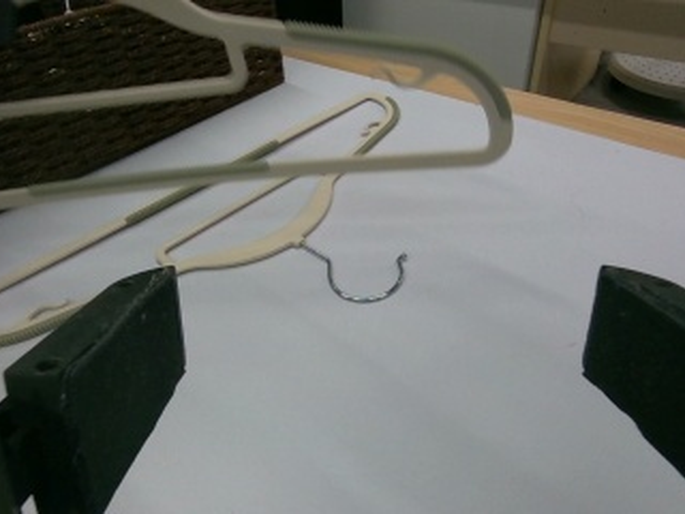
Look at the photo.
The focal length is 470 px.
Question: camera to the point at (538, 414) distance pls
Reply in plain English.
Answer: It's 0.217m away.

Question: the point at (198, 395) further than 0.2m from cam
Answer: yes

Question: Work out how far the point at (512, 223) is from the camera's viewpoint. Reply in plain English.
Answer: It's about 0.320m away.

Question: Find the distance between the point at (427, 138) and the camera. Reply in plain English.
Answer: About 0.414m from the camera.

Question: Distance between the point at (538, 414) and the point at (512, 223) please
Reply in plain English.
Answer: Somewhere around 0.143m.

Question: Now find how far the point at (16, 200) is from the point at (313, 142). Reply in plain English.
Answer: roughly 0.253m

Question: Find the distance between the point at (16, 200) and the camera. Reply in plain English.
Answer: Maybe 0.378m.

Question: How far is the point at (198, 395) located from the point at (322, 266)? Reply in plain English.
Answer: ~0.110m

